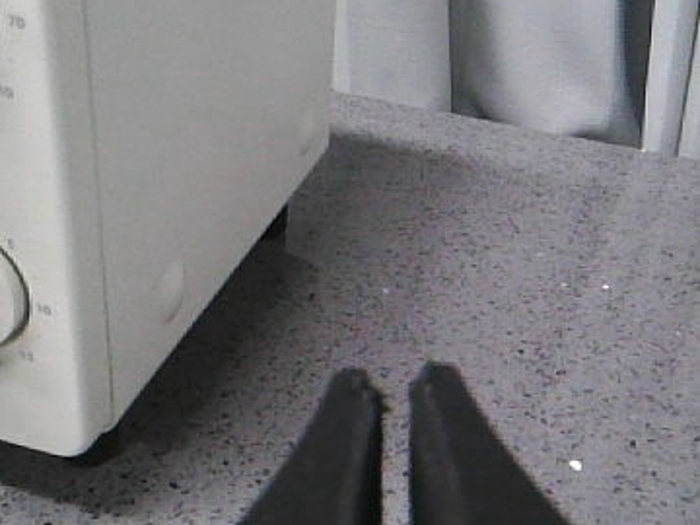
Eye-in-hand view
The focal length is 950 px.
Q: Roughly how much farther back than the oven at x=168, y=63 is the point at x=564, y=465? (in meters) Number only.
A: 0.061
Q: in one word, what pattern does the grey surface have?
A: speckled
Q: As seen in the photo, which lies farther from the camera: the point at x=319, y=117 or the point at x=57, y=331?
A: point at x=319, y=117
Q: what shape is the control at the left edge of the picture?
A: it looks round, though only part of it is in view.
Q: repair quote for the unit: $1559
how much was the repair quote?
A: $1559
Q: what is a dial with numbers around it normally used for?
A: it's normally turned to choose a setting, like a time or temperature.
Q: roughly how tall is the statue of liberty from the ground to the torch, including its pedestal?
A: it's about 93 metres, or 305 feet, tall.
